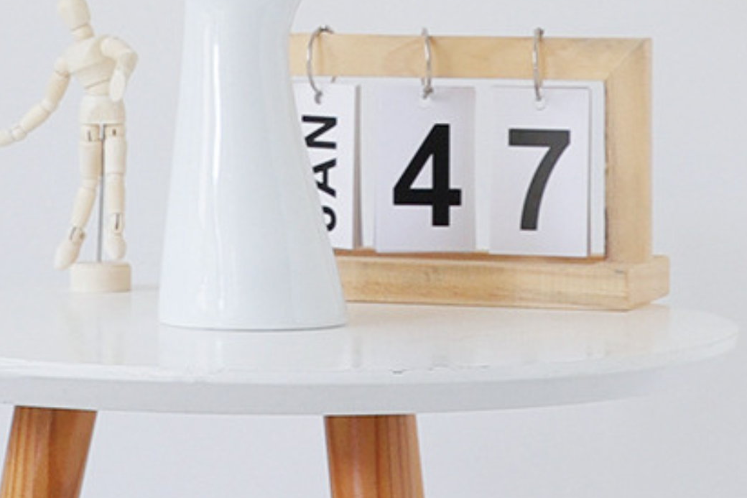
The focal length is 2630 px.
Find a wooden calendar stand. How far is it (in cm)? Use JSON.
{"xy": [518, 272], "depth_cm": 133.6}
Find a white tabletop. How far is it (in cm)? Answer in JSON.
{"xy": [252, 364], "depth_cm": 113.4}
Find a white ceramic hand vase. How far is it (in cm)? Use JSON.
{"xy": [245, 71], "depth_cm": 126.6}
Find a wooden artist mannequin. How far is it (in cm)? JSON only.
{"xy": [93, 141], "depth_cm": 139.9}
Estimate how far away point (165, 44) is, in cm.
161.3
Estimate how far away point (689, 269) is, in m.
1.583
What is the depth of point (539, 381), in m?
1.130
